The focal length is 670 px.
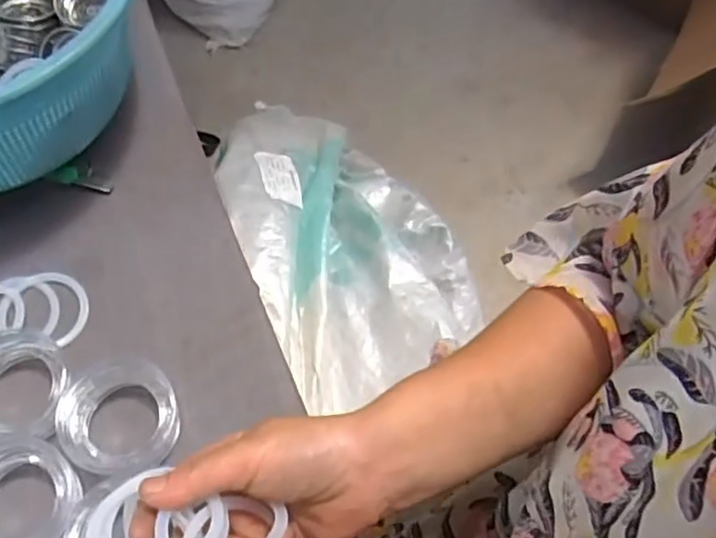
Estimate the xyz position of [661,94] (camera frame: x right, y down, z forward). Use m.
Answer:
(0.516, -0.297, 1.162)

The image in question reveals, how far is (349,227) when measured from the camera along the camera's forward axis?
96.5cm

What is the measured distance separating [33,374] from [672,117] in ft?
3.67

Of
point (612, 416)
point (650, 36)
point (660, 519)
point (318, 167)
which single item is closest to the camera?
point (660, 519)

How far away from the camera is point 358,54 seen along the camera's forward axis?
144.8 cm

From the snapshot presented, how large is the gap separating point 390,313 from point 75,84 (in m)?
0.54

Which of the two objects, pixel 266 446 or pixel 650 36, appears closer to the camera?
pixel 266 446

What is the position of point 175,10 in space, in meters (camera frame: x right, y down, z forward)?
(-0.420, -0.593, 1.506)

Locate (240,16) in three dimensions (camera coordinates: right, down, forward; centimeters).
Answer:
(-25.8, -55.4, 144.4)

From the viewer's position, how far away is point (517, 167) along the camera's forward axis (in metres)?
1.35

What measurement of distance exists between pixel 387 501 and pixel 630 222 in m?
0.18

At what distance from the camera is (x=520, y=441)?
342mm

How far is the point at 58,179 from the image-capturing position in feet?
1.58

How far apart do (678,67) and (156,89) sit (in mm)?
969

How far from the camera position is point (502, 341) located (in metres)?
0.35

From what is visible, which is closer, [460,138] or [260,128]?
[260,128]

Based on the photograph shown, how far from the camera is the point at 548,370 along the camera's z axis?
34.5 centimetres

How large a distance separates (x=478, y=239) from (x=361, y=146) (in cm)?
29.4

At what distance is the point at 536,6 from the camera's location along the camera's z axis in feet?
5.26

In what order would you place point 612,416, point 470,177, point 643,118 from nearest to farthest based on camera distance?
point 612,416
point 643,118
point 470,177

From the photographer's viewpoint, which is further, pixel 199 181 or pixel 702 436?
pixel 199 181

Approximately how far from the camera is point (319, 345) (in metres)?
0.82

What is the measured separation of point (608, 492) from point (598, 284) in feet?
0.39
